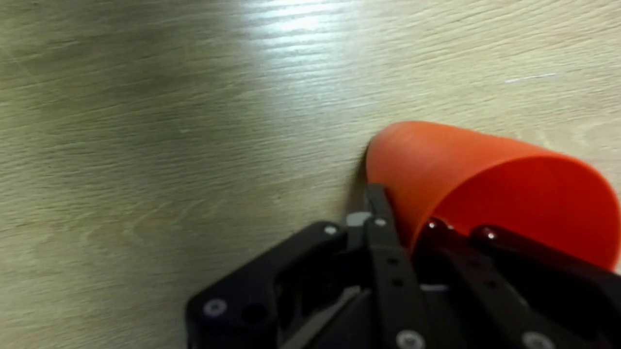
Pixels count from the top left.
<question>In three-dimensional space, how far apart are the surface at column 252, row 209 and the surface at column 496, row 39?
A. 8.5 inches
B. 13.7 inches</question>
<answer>A.</answer>
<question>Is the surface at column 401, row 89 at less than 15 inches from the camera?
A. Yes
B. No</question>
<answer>A.</answer>
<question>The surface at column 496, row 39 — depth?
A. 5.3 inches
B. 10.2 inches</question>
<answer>B.</answer>
